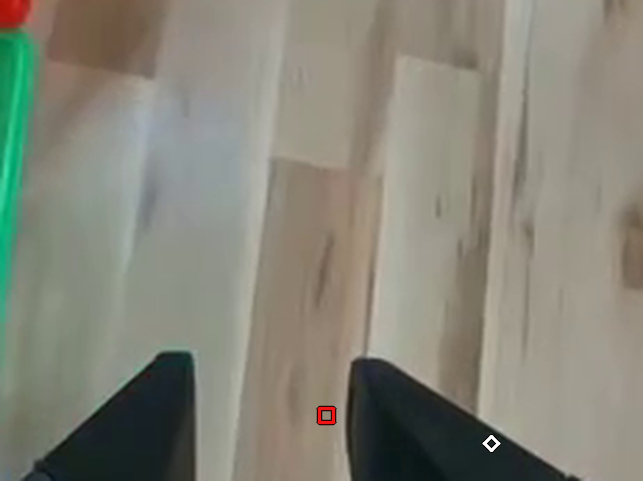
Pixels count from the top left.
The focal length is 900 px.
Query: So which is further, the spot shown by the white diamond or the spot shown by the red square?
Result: the spot shown by the red square
